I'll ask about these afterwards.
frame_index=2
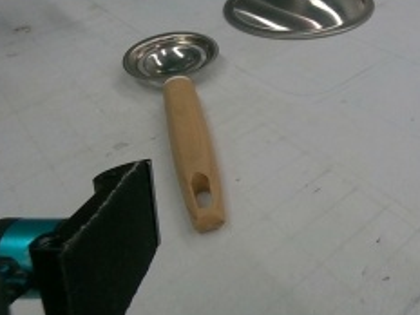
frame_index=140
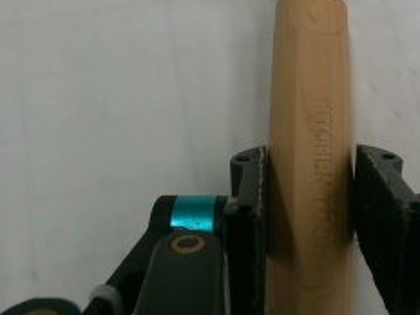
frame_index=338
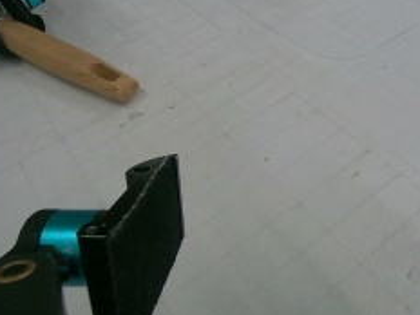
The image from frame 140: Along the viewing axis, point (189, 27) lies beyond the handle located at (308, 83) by 4.0cm.
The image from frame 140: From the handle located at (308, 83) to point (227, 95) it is 3.7cm.
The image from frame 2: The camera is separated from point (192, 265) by 18.6cm.
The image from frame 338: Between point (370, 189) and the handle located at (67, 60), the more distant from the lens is the handle located at (67, 60).
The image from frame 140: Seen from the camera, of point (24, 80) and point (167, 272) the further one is point (24, 80).
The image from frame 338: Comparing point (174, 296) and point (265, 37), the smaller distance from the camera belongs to point (174, 296).
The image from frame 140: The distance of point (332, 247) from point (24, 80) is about 10.7cm.
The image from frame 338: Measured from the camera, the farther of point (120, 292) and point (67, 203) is point (67, 203).
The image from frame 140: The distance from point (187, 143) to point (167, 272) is 6.3cm.
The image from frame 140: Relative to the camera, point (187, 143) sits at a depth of 12.0cm.
